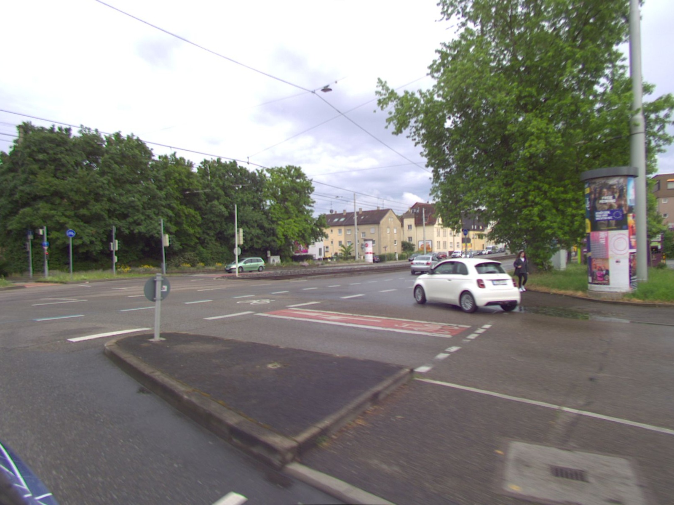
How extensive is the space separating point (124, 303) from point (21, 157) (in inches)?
1263

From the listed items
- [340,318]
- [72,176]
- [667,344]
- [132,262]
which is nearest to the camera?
[667,344]

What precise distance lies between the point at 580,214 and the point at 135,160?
37995 mm

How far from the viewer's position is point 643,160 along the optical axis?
586 inches

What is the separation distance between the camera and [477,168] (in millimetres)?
19496

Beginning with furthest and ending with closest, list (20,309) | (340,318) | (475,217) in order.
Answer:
(475,217)
(20,309)
(340,318)

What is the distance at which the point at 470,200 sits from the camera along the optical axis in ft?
61.4

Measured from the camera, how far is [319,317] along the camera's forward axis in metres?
10.6

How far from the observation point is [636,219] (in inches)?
515

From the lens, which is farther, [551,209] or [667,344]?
[551,209]

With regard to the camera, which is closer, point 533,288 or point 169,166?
point 533,288

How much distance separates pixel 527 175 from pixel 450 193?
11.9ft

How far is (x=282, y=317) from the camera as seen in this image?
10.8 metres

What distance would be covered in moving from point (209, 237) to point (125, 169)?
13.7 m

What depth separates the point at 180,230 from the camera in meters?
44.9

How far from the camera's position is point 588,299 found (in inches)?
538

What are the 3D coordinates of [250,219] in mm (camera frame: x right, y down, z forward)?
(-10458, -3795, 50747)

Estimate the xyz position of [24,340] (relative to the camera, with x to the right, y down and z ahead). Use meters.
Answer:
(-5.57, 1.53, 7.58)

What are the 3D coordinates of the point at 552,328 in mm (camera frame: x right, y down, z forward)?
(4765, 1623, 9245)

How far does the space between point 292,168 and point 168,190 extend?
63.2 ft

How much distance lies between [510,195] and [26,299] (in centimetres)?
1985

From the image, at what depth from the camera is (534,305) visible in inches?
438

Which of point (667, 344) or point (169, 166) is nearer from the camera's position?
point (667, 344)
